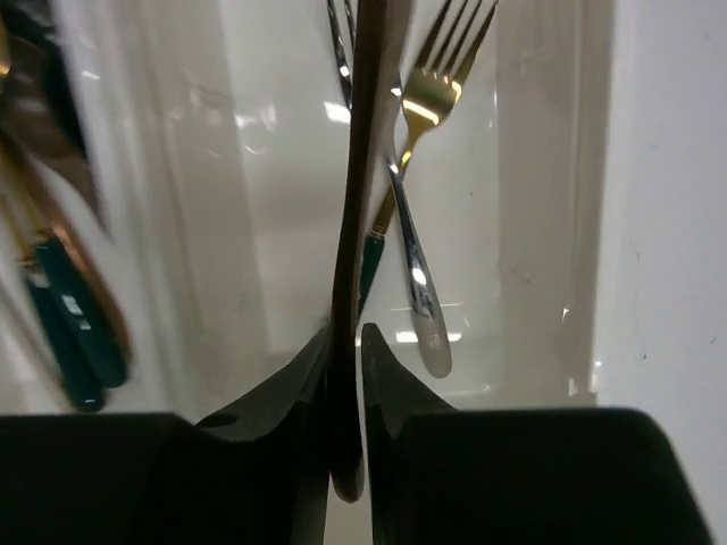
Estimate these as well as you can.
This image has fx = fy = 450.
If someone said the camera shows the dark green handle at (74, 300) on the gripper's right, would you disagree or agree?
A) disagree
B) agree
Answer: A) disagree
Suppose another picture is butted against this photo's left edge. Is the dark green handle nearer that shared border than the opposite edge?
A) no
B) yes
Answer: B) yes
